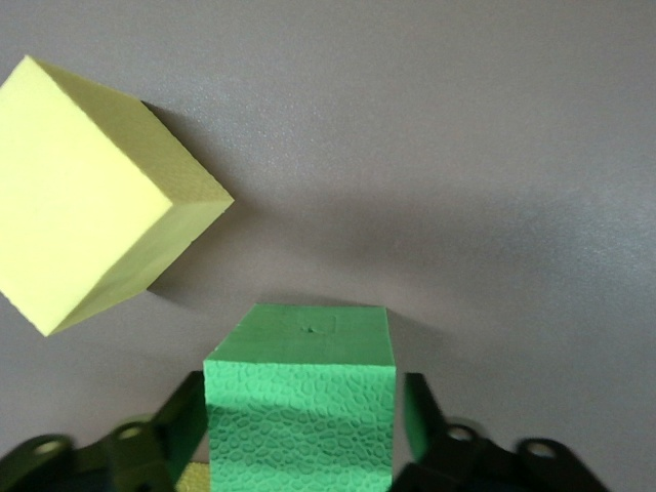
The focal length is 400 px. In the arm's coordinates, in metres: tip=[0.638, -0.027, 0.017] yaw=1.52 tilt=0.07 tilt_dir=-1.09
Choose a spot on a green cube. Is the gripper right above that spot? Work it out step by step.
Green cube: at (300, 401)
Going straight down, the gripper lands at: (306, 400)
Gap right in the image ≈ 0.004 m
Gap up in the image ≈ 0.020 m
Image right, in the arm's axes = (cos(yaw), sin(yaw)) = (cos(1.52), sin(1.52)) = (0.051, 0.999)
Image up, in the arm's axes = (-sin(yaw), cos(yaw)) = (-0.999, 0.051)
Move = gap right × image right + gap up × image up = 0.004 × (0.051, 0.999) + 0.020 × (-0.999, 0.051) = (-0.020, 0.005) m
Target = tip + move = (0.638, -0.027) + (-0.020, 0.005) = (0.618, -0.022) m
Distance to move = √((-0.020)² + 0.005²) = 0.021 m
Lined up (within 0.02 m)? 0.021 ≥ 0.02, so no
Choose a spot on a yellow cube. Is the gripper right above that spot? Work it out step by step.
Yellow cube: at (87, 194)
Going straight down, the gripper lands at: (306, 400)
Gap right in the image ≈ -0.059 m
Gap up in the image ≈ 0.085 m
Image right, in the arm's axes = (cos(yaw), sin(yaw)) = (cos(1.52), sin(1.52)) = (0.051, 0.999)
Image up, in the arm's axes = (-sin(yaw), cos(yaw)) = (-0.999, 0.051)
Move = gap right × image right + gap up × image up = -0.059 × (0.051, 0.999) + 0.085 × (-0.999, 0.051) = (-0.088, -0.055) m
Target = tip + move = (0.638, -0.027) + (-0.088, -0.055) = (0.550, -0.082) m
Distance to move = √((-0.088)² + (-0.055)²) = 0.104 m
Lined up (within 0.02 m)? 0.104 ≥ 0.02, so no
